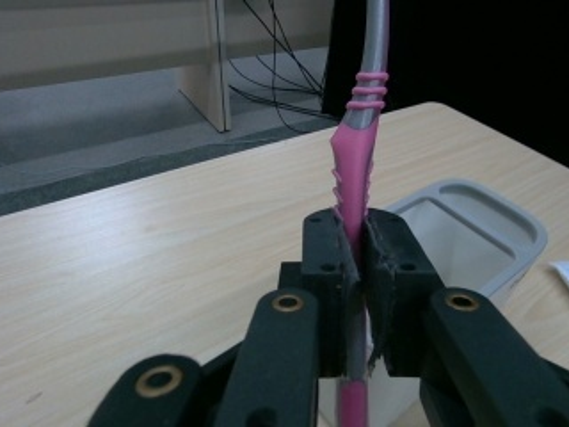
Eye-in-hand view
Query: Let me know the depth of the point at (137,68). Use m. Digits only.
Result: 1.51
Query: Of the point at (160,24) and the point at (537,264), which sits deeper in the scene?
Result: point at (160,24)
Query: Is it more than 0.2 metres from the camera to the point at (192,301)?
Result: Yes.
Query: how far is it the point at (160,24) to the point at (137,68)
Use m. Digits only.
Result: 0.19
Query: please estimate depth for the point at (566,246)
Use m. Digits only.
Result: 0.37
